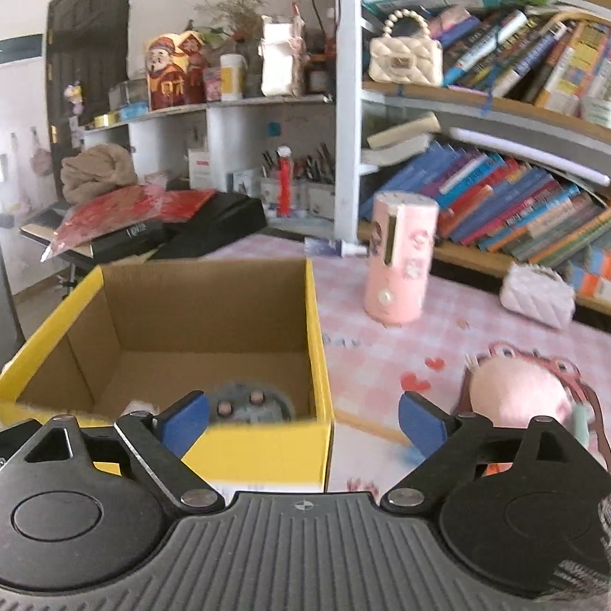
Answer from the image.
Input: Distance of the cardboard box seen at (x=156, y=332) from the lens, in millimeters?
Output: 387 mm.
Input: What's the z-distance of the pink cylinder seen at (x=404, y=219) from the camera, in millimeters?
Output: 385 mm.
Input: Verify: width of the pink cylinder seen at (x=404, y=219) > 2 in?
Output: Yep.
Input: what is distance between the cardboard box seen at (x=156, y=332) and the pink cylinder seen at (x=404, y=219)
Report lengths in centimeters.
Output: 31.7 cm.
